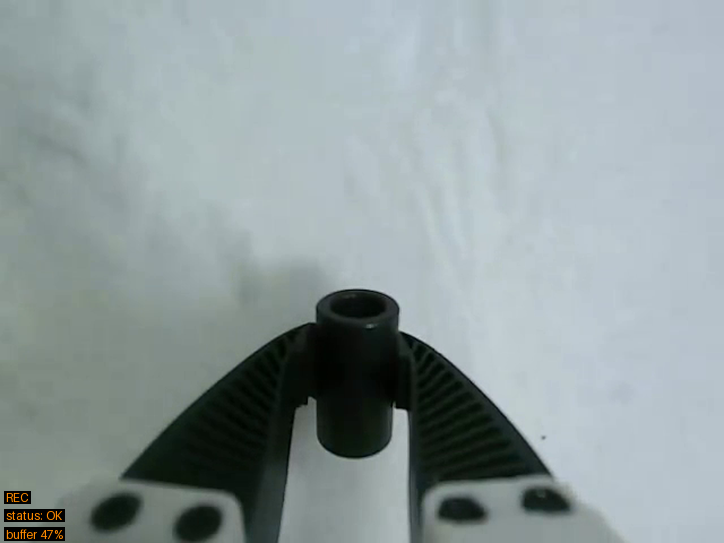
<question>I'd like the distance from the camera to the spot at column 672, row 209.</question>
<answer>147 mm</answer>
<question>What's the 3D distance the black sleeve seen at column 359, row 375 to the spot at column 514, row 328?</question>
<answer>51 mm</answer>
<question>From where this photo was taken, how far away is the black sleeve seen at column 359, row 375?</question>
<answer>118 mm</answer>
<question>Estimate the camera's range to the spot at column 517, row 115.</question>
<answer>145 mm</answer>
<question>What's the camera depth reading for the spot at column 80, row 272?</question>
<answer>136 mm</answer>
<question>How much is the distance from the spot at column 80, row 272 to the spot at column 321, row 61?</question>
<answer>86 mm</answer>
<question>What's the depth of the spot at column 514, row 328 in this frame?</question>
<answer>144 mm</answer>
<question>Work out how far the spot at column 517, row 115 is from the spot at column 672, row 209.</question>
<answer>52 mm</answer>
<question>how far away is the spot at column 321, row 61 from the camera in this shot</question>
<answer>142 mm</answer>
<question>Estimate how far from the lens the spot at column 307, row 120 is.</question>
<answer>141 mm</answer>
